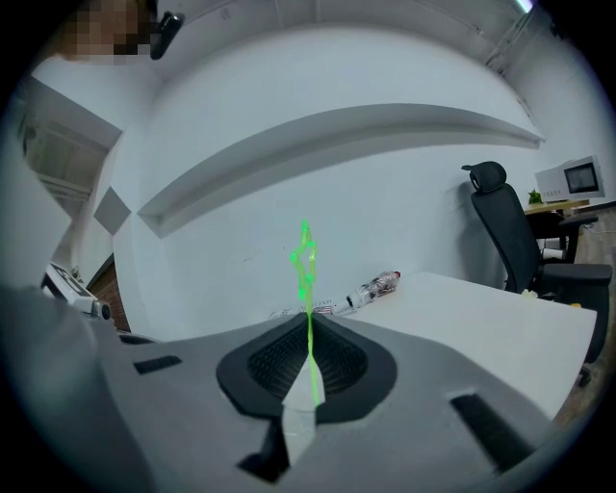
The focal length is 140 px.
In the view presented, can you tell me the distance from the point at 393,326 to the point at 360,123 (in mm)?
833

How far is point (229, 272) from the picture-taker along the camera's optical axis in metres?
0.63

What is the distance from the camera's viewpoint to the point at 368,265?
1.886ft

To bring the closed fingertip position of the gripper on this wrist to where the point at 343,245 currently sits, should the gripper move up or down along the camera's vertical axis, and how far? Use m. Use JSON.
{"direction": "up", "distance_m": 0.048}

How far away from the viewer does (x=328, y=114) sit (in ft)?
1.56

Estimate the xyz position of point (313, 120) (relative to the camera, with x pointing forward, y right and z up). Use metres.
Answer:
(0.498, 0.018, 0.511)

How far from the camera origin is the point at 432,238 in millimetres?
556

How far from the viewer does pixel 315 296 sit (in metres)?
0.58

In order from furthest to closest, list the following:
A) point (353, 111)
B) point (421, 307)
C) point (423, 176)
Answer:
1. point (423, 176)
2. point (353, 111)
3. point (421, 307)

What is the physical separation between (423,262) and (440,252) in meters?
0.11

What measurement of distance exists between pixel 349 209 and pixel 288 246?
307 millimetres

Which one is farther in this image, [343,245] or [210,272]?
[210,272]

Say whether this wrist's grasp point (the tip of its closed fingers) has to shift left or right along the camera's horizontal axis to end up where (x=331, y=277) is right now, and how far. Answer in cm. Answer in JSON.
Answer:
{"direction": "right", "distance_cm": 10.0}

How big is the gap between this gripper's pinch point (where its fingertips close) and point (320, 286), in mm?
497

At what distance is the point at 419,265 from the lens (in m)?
0.56

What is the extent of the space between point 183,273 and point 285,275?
0.61m

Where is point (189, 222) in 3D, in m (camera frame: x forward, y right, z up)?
(0.672, -0.667, 0.117)

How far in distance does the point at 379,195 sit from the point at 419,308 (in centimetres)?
47.4

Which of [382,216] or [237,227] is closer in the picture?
[382,216]

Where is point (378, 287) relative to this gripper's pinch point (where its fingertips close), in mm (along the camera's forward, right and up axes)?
(363, 252, -100)

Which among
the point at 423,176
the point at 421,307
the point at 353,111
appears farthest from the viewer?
the point at 423,176

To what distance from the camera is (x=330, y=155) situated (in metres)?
0.62

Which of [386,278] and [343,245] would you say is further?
[343,245]

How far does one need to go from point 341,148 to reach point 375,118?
24.0 centimetres

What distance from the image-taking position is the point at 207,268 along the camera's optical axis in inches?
25.45

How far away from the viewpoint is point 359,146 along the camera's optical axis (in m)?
0.61

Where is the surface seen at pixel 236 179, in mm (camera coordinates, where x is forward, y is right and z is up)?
(658, -368, 326)
